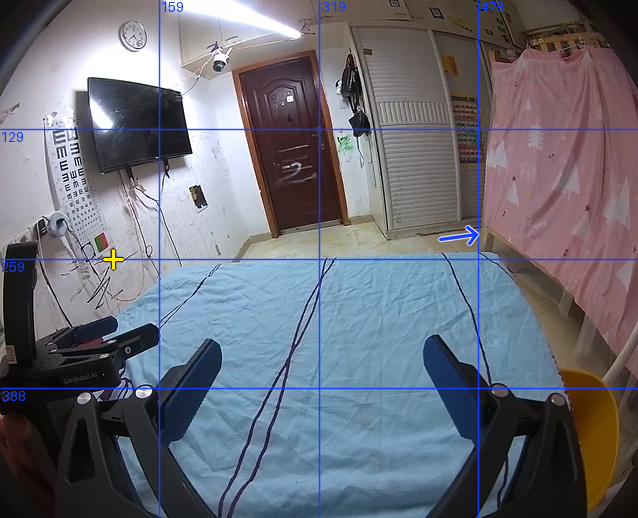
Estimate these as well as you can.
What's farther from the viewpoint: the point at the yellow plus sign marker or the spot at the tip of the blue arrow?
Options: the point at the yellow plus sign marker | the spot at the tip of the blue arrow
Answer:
the spot at the tip of the blue arrow
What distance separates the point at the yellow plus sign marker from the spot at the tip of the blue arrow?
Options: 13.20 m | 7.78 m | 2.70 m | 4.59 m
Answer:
2.70 m
